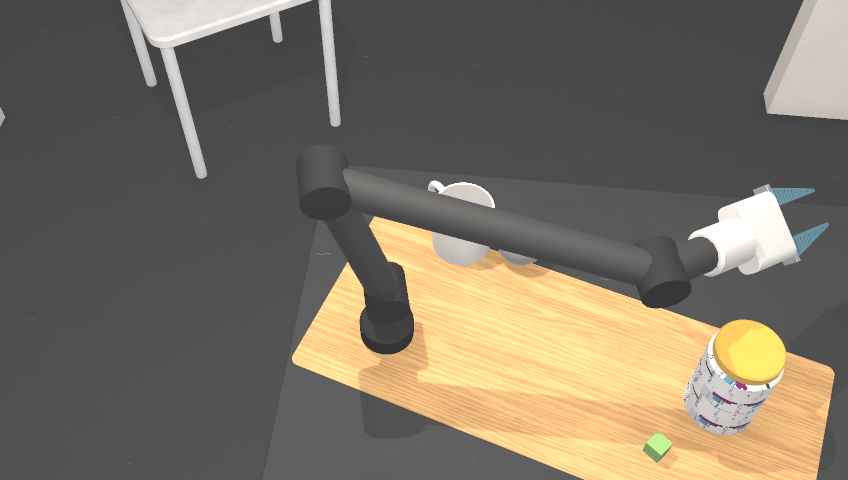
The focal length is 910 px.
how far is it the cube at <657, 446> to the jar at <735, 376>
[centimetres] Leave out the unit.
13.4
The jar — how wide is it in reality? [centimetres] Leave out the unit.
8.2
